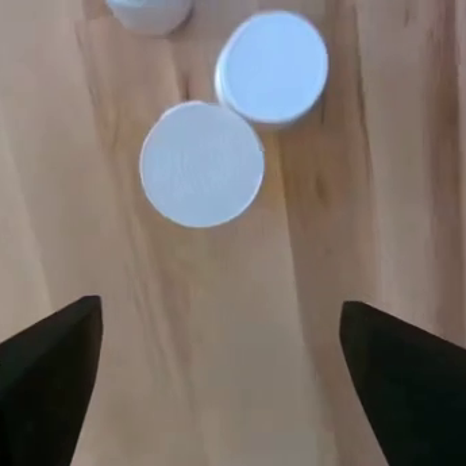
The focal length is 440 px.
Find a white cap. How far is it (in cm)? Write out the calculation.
Position in the image: (203, 156)
Edges: (150, 131), (252, 199)
Size in pixels = √((252 − 150)² + (199 − 131)²) = 123 px
True size ≈ 4.4 cm
Distance = focal length × true size / size in pixels = 440 × 4.4 / 123 = 15.7 cm
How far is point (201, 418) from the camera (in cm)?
25.5
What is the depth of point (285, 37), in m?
0.142
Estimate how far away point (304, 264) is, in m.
0.230
